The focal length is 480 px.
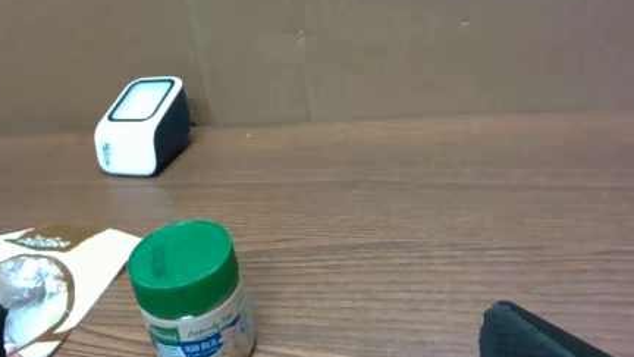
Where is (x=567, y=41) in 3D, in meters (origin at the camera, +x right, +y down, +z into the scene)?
(0.271, -0.151, 0.550)

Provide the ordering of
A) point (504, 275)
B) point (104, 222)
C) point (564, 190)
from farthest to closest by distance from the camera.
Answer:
point (104, 222) → point (564, 190) → point (504, 275)

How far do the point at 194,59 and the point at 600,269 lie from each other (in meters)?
0.512

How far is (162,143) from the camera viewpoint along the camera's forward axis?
561mm

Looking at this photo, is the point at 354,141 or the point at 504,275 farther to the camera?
the point at 354,141

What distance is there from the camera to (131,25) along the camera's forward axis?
63.1cm

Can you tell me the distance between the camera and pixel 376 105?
0.627m

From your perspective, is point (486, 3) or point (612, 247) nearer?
point (612, 247)

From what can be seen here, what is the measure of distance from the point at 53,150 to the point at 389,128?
1.619ft

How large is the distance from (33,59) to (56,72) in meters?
0.046

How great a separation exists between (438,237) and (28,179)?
0.523 meters

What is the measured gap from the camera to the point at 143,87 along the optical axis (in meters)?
0.598

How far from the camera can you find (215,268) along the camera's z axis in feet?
0.888

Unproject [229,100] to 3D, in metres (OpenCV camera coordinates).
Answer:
(-0.125, -0.110, 0.662)

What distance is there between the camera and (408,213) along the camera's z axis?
44.5cm

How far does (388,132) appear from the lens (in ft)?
1.945

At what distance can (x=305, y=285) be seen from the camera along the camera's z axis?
0.376 metres

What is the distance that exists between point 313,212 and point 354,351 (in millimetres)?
167

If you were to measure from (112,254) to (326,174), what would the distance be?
0.768 ft

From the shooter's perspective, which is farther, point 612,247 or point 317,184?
point 317,184

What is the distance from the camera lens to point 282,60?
618mm

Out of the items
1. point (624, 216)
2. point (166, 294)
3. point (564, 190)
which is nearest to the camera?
point (166, 294)

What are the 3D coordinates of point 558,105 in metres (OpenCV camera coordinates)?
(0.277, -0.086, 0.587)
